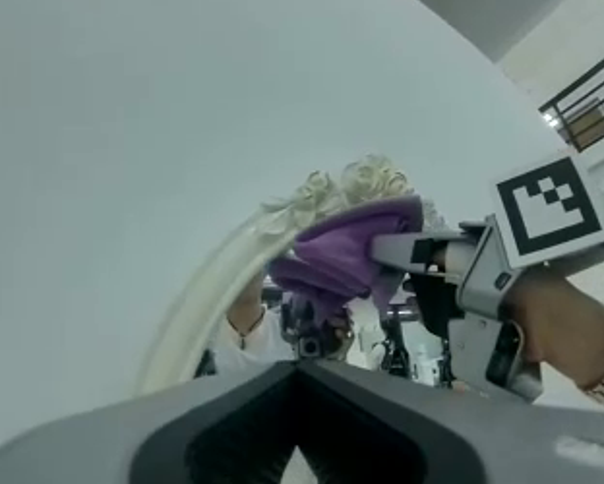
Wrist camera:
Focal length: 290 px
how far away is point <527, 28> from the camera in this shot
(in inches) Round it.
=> About 117 in.
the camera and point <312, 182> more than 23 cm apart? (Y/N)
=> Y.
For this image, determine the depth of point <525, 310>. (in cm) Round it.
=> About 17 cm.
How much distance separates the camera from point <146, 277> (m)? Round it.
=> About 0.24 m.
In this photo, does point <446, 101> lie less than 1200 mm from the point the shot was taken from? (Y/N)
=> Y.
